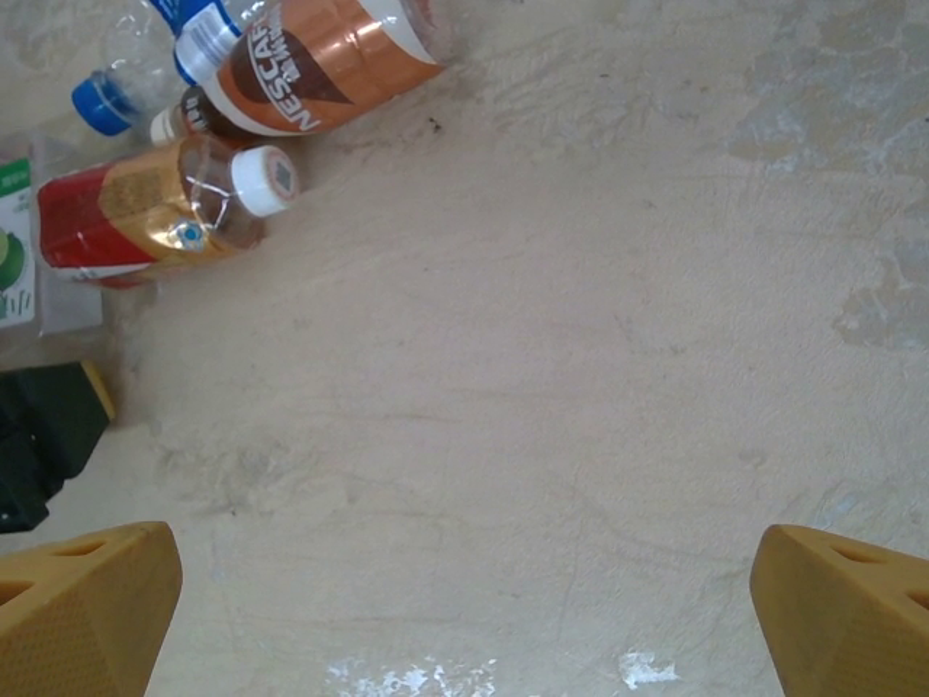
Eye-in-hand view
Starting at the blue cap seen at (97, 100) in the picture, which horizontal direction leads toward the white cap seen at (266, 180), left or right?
right
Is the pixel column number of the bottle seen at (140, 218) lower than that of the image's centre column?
yes
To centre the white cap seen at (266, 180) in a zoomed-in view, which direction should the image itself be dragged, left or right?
right
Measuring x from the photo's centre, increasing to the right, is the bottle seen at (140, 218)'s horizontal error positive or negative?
negative
